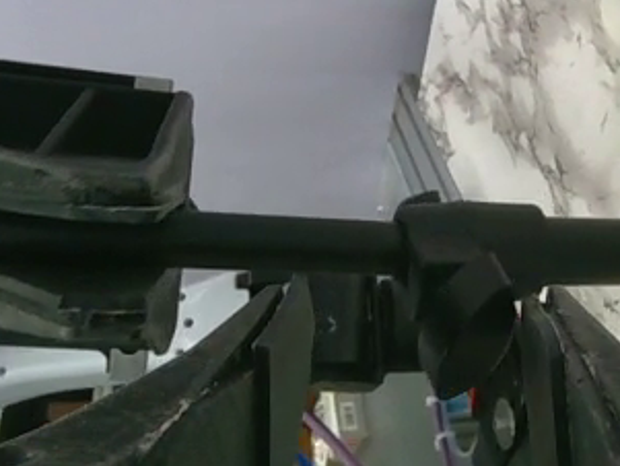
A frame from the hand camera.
> Is the spot at pixel (310, 7) further away from the camera than the spot at pixel (182, 128)? (Y/N)
Y
> Is the spot at pixel (198, 141) further away from the camera than the spot at pixel (81, 128)? (Y/N)
Y
> Is the spot at pixel (277, 157) further away from the camera than the spot at pixel (38, 378)? (Y/N)
Y
> how far away is the spot at pixel (277, 157) from the spot at pixel (310, 7)
(Unit: m)
About 0.156 m
> is the camera less than 0.4 m away from the spot at pixel (194, 267)
(Y/N)
Y
